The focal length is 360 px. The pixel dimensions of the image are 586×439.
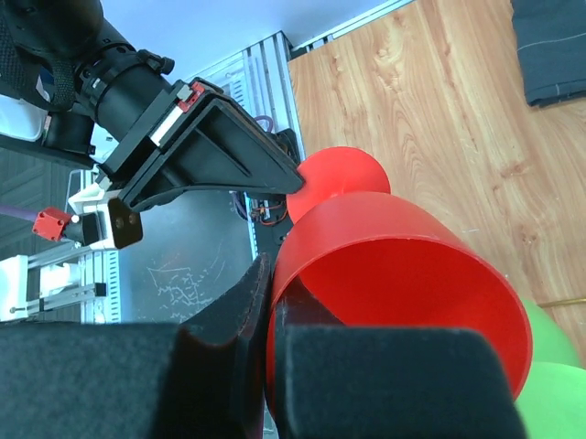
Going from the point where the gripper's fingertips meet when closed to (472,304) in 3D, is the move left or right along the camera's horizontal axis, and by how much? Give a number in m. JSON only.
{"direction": "right", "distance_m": 0.072}

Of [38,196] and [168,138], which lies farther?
[38,196]

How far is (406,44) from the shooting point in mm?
568

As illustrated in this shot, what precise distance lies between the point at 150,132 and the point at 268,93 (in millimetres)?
486

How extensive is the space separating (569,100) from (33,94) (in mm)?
583

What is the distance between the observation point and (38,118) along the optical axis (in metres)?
0.392

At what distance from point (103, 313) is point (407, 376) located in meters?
0.860

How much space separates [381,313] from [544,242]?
398 mm

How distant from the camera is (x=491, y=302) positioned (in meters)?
0.117

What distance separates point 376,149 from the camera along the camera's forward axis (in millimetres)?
560

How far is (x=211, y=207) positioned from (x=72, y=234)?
425 mm

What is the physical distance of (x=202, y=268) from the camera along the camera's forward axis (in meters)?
0.663

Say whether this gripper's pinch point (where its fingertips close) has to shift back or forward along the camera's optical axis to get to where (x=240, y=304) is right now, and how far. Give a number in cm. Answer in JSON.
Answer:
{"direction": "back", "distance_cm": 5.7}

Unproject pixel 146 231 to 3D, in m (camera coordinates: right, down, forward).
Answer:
(-0.304, 0.031, 0.748)

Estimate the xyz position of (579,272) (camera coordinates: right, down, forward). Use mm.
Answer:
(344, 66, 420)

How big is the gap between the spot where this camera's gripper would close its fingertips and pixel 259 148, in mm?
112

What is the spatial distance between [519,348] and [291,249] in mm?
76

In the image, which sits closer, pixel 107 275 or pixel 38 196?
pixel 107 275

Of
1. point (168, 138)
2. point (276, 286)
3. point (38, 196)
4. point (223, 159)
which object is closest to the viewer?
point (276, 286)

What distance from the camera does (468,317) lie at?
12.8 cm

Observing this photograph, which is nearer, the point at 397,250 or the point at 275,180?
the point at 397,250

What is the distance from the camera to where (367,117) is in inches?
22.68

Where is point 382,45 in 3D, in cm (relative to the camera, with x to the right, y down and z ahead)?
(15.3, -28.6, 58.8)

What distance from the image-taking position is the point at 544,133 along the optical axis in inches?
18.16

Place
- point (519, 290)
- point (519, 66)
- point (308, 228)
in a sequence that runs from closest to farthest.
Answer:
point (308, 228) → point (519, 290) → point (519, 66)

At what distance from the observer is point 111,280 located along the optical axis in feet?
2.513

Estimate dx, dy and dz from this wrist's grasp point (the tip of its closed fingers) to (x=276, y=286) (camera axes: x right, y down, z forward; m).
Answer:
(0.002, 0.001, -0.045)
